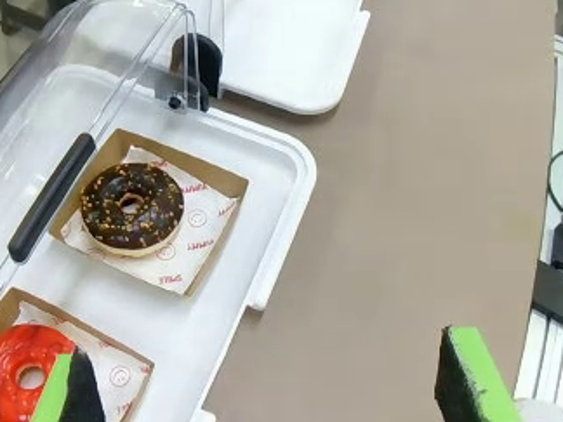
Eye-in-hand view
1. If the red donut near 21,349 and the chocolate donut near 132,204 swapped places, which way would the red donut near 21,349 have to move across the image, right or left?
Right
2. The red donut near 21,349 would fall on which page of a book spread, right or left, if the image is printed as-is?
Left
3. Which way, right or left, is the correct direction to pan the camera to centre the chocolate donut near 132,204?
Left
